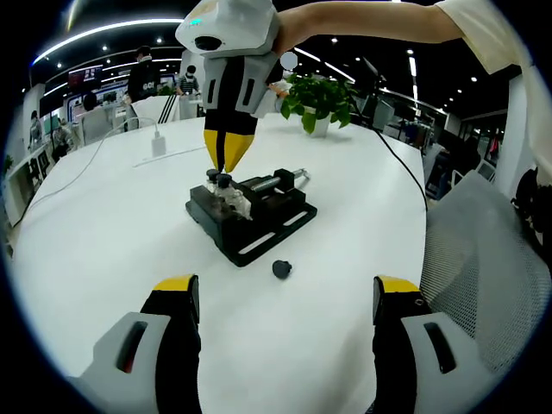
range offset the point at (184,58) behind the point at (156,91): 1.88m
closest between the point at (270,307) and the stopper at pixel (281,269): the point at (270,307)
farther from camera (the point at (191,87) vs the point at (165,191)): the point at (191,87)
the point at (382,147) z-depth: 0.88m
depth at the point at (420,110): 3.61m
